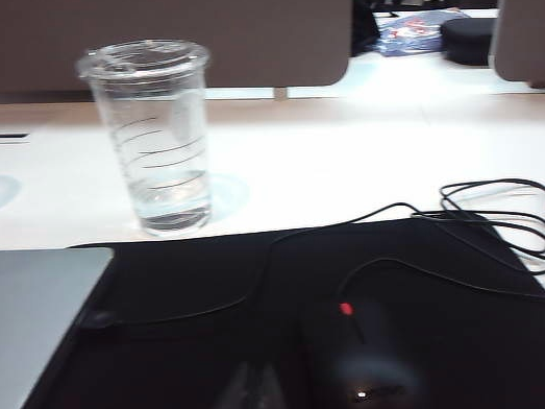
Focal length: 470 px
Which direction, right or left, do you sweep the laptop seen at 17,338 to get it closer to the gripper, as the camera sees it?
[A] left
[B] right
B

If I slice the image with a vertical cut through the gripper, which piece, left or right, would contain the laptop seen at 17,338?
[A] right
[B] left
B

